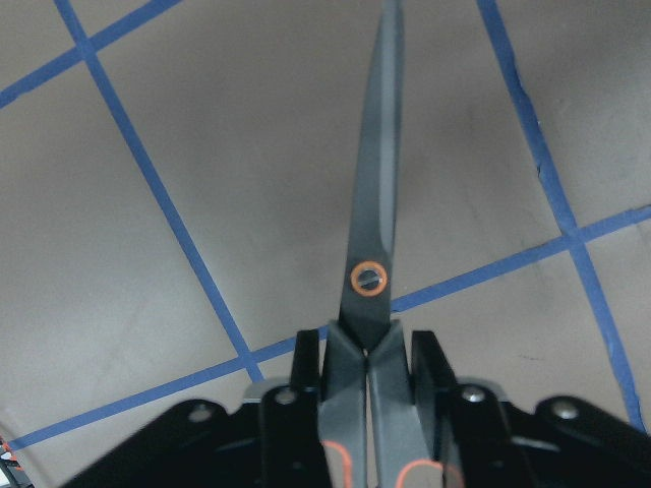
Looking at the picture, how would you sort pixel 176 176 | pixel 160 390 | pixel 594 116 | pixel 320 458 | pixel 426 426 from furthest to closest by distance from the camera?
pixel 160 390 → pixel 176 176 → pixel 594 116 → pixel 426 426 → pixel 320 458

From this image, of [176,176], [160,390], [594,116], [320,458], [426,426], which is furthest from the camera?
[160,390]

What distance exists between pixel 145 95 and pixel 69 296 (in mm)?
164

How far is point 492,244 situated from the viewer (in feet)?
1.015

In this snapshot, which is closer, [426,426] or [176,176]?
[426,426]

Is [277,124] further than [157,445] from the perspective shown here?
Yes

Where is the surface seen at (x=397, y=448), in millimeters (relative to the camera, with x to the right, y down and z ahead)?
(18, 57, 132)

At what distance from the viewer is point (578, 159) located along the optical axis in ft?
0.951

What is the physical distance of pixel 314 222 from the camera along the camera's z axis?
32.0cm

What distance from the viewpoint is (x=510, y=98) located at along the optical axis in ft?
0.938

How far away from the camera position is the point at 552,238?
0.997 ft

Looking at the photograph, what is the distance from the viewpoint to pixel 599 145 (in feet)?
0.940

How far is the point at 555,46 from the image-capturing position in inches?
10.87

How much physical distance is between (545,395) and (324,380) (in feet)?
0.854

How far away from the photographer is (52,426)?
0.392m

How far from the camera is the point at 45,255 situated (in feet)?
1.156

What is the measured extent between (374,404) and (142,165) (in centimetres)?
25.7

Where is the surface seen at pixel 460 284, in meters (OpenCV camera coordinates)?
(0.085, 0.028, 0.319)

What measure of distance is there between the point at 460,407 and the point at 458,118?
8.91 inches

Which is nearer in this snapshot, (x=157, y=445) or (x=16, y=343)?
(x=157, y=445)

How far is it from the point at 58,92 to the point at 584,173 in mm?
346

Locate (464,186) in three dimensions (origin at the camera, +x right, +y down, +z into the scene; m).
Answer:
(0.083, -0.036, 0.302)

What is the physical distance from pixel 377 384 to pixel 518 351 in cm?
22.3
